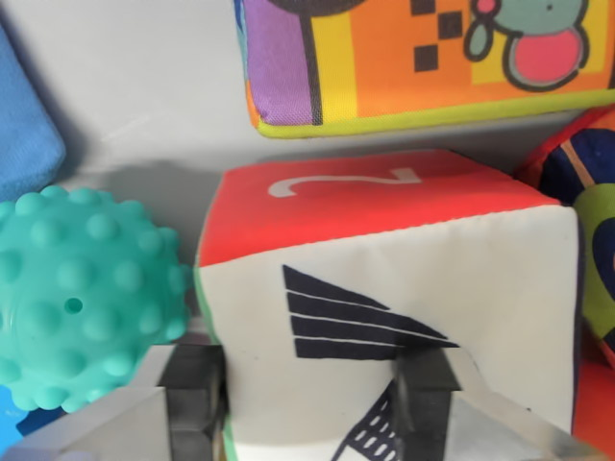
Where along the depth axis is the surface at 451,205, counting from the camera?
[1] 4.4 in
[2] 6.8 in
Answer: [1]
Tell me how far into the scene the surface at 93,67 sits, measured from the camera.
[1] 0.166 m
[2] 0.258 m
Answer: [1]
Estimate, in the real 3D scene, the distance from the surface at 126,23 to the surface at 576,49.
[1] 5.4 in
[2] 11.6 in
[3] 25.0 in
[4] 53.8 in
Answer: [1]
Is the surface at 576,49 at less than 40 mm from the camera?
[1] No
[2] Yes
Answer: [1]
